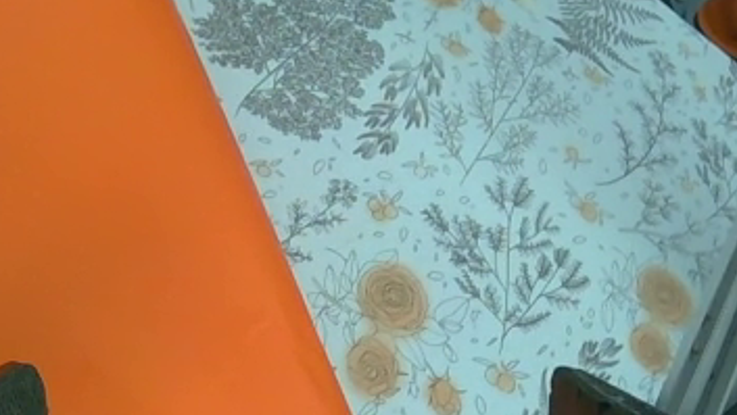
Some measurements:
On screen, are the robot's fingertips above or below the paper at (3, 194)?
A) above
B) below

B

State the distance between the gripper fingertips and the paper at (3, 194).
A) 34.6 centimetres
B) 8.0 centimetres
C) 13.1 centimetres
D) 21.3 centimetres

D

